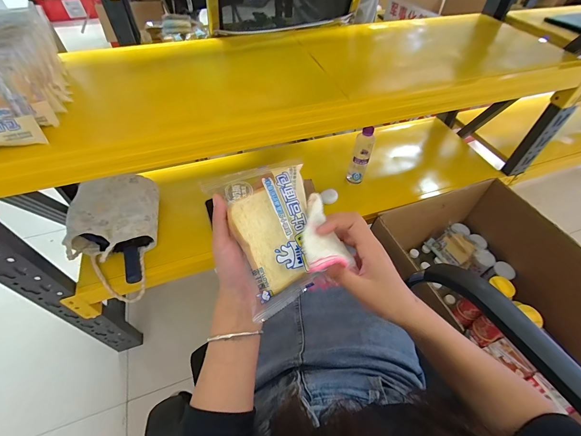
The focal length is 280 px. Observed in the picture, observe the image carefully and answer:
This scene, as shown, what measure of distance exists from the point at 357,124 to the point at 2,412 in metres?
2.091

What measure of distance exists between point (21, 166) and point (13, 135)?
0.055 meters

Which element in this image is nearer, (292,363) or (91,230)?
(292,363)

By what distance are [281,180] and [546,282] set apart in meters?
0.976

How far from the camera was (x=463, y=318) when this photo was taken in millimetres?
842

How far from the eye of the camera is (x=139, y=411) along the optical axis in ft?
2.928

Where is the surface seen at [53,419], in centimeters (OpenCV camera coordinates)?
(-124.3, 106.0, 154.9)

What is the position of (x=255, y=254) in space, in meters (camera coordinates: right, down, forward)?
(-0.035, 0.038, 0.295)

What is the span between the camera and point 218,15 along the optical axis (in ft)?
2.224

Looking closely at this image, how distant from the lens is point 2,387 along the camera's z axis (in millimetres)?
1447

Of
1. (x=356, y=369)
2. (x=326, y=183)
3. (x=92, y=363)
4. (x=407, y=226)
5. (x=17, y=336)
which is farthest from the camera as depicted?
(x=92, y=363)

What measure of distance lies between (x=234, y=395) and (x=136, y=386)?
848 mm

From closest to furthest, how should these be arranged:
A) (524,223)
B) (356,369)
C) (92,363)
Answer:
(356,369)
(524,223)
(92,363)

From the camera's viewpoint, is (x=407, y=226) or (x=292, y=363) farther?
(x=407, y=226)

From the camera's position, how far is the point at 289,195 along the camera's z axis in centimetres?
30.5

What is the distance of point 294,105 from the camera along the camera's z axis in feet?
2.168

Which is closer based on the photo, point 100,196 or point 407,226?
point 100,196

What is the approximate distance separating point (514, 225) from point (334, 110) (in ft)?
2.200

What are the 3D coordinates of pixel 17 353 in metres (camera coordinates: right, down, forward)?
(-1.397, 0.696, 1.515)

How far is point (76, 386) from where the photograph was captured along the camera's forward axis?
166.4 centimetres

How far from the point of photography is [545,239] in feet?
2.521

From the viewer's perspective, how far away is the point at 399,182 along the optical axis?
3.519ft

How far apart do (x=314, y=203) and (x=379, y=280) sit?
10.5 cm
